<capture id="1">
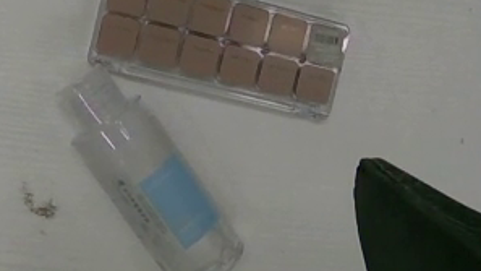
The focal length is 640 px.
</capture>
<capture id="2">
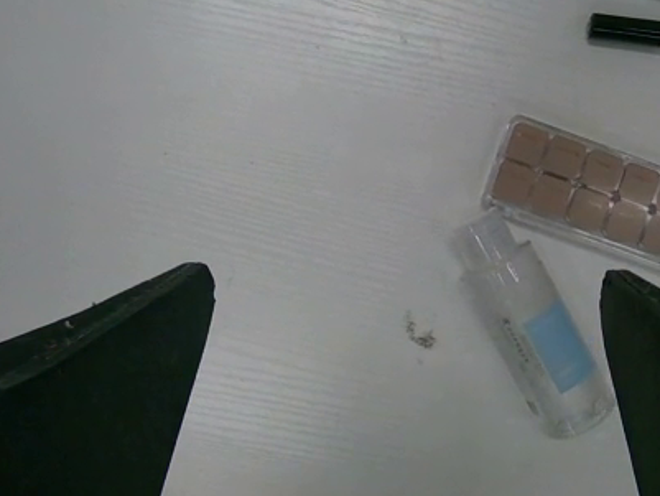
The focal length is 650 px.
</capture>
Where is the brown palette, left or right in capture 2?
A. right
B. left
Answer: A.
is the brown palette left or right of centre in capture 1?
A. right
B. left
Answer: B.
